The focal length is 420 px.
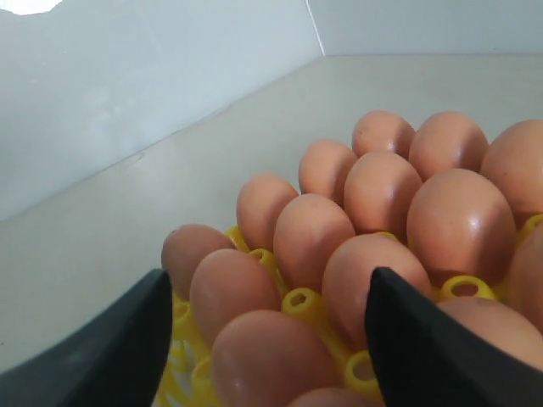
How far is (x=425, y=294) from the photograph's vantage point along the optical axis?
15.6cm

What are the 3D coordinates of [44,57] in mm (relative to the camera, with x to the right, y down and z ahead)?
(-349, -198, 652)

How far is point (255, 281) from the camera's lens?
18.5 cm

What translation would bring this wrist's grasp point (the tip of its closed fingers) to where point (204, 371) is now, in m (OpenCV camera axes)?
(-0.026, 0.042, 0.046)

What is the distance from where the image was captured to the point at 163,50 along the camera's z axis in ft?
2.344

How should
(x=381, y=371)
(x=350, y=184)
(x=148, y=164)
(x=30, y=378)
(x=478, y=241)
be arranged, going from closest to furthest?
(x=30, y=378) → (x=381, y=371) → (x=478, y=241) → (x=350, y=184) → (x=148, y=164)

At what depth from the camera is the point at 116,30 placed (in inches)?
26.71

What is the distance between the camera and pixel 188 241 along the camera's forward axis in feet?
0.742

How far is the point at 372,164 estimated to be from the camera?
210 mm

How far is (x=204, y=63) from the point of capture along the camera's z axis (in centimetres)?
74.7

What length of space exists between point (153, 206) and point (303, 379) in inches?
15.59

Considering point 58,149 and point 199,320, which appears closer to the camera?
point 199,320

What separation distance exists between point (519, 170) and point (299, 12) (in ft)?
2.257

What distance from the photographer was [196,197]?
465mm

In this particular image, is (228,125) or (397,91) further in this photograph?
(228,125)

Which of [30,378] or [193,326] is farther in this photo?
[193,326]

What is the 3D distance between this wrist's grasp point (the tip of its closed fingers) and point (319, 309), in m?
0.058

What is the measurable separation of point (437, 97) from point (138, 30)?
490 mm

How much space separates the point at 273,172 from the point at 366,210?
0.244 meters

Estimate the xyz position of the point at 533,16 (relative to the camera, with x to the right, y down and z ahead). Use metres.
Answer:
(0.265, -0.170, 0.424)

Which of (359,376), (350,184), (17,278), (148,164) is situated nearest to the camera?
(359,376)

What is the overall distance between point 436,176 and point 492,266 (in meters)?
0.042

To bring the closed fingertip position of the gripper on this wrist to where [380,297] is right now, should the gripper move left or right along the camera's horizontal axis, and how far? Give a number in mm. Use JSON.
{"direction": "right", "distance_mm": 28}

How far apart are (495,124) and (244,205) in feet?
0.784

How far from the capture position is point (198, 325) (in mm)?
181

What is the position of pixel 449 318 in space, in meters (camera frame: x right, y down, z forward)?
(0.037, 0.028, 0.088)

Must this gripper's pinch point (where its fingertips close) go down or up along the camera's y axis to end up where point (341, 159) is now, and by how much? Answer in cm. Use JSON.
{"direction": "up", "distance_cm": 4.7}
